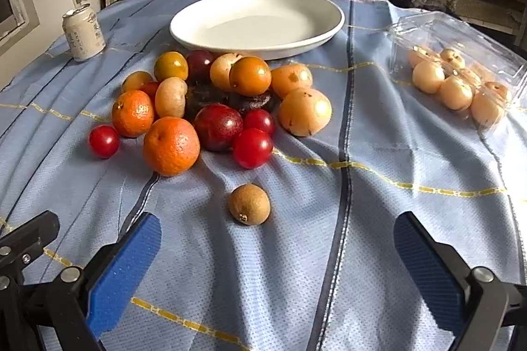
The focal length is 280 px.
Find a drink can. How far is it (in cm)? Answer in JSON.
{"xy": [82, 29], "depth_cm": 35.9}
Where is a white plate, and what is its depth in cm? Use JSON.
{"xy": [263, 23], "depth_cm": 43.1}
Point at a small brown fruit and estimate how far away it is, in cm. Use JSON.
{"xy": [248, 199], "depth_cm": 18.5}
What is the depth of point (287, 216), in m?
0.196
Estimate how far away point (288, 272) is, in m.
0.167
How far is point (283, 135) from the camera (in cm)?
25.3
